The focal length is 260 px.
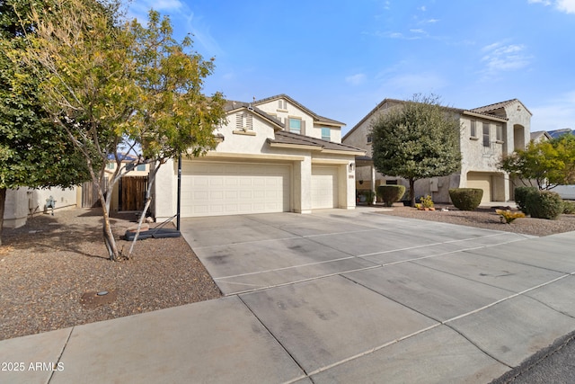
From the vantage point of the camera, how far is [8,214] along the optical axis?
8398 mm

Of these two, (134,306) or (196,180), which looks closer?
(134,306)

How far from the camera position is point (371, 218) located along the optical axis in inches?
457

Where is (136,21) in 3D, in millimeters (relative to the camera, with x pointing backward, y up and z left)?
(-4715, 3089, 2740)

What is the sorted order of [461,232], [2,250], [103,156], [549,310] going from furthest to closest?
[461,232] → [2,250] → [103,156] → [549,310]

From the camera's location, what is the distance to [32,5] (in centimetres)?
462

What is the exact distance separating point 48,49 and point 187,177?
7444 mm

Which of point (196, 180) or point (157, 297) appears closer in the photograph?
point (157, 297)

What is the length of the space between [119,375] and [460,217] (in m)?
13.4

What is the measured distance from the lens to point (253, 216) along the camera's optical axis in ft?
38.9

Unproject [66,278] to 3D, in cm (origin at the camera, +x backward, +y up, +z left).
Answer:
(-422, -140, 359)

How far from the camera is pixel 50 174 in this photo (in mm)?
5277

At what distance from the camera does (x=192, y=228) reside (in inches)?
347

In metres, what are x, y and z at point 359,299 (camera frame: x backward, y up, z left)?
(-3.62, -1.50, -1.00)

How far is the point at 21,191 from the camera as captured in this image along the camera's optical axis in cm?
899

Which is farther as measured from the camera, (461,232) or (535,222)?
(535,222)

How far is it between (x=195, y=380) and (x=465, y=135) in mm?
23231

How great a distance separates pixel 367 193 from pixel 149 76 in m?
17.4

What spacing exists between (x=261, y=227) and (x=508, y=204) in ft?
65.9

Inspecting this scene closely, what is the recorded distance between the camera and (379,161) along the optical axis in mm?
16391

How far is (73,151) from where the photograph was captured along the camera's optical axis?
566cm

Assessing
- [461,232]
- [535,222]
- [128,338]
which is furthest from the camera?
[535,222]

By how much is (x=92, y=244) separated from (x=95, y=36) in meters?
4.68
